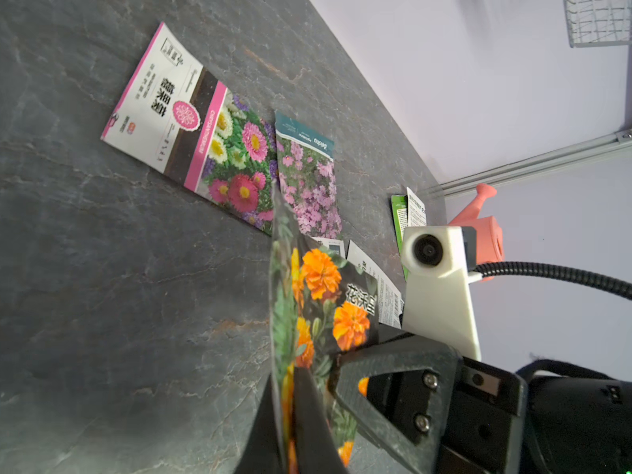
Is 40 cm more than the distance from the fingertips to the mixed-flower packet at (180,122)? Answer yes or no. yes
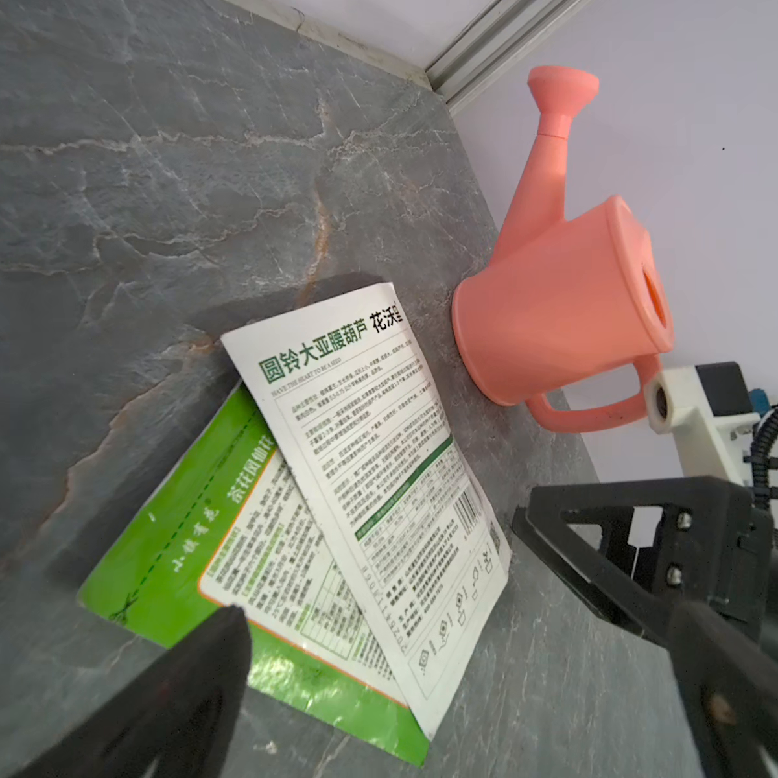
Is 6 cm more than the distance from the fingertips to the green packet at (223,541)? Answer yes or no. no
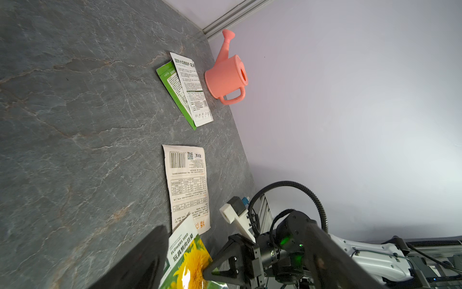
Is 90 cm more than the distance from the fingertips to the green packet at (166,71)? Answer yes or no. yes
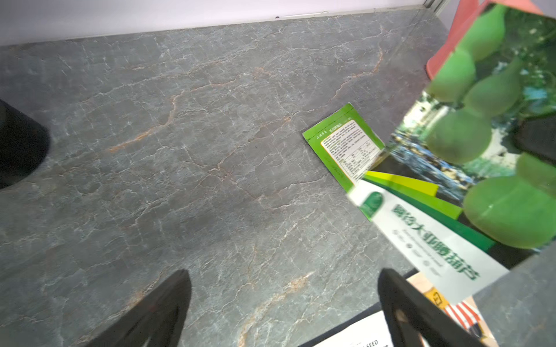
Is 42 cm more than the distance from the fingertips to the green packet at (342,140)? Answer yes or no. yes
